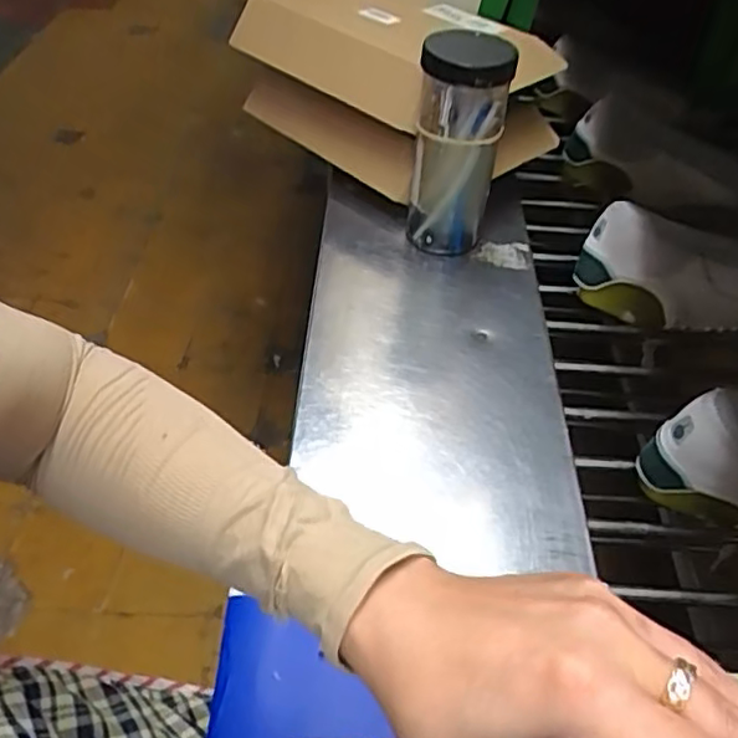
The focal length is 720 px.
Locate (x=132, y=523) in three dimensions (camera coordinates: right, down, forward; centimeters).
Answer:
(-10.7, 7.0, 32.3)

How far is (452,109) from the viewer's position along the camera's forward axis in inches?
26.51

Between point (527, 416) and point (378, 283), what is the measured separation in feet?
0.780

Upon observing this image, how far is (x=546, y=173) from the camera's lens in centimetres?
101.7

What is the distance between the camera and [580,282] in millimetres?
801

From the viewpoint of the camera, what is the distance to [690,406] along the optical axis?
57.3 cm

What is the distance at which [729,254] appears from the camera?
772 millimetres

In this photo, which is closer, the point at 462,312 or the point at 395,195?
the point at 462,312

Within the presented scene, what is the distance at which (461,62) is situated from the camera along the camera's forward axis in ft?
2.127

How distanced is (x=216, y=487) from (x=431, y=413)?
1.154ft

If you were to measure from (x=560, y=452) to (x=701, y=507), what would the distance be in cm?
12.3

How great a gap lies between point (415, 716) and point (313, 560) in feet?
0.211

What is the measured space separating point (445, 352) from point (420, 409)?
0.272ft

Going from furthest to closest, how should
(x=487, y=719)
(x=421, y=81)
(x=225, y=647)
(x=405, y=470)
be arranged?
(x=421, y=81) > (x=405, y=470) > (x=225, y=647) > (x=487, y=719)

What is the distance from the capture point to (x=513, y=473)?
583mm

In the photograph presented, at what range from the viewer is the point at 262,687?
0.439 metres

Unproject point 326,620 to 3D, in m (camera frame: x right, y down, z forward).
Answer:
(-0.015, 0.088, 0.250)

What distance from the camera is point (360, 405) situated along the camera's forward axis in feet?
2.067

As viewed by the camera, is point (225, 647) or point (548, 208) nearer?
point (225, 647)

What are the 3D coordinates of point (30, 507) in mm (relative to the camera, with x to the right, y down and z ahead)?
(-691, 283, 1462)

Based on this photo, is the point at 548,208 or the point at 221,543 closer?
the point at 221,543

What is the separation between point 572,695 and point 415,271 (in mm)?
621

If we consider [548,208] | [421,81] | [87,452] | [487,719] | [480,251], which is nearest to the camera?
[487,719]
